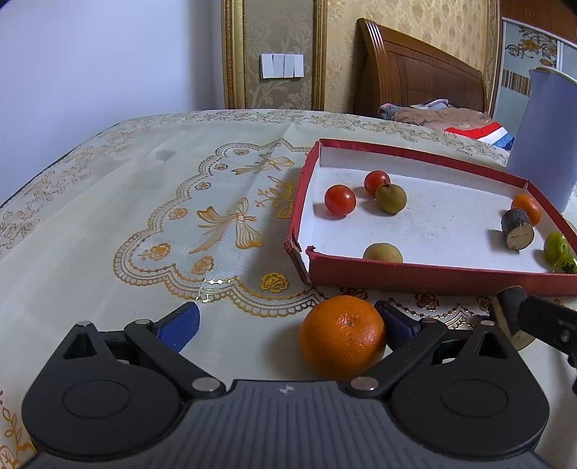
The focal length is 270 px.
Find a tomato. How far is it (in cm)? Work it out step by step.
Location: (339, 197)
Opposite edges: (331, 186), (348, 213)
Span in the image = √((348 − 331)² + (213 − 186)²) = 32 px
Physical span ≈ 2.8 cm
Depth = focal length × physical span ÷ span in the image = 270 × 2.8 ÷ 32 = 23.6 cm
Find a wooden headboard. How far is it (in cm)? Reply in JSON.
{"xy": [405, 70], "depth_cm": 106.5}
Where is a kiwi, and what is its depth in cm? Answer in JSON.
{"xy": [379, 251], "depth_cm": 16.4}
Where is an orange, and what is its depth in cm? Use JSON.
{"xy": [341, 336], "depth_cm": 11.1}
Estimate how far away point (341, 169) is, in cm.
30.7
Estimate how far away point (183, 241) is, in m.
0.210
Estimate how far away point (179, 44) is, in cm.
64.8
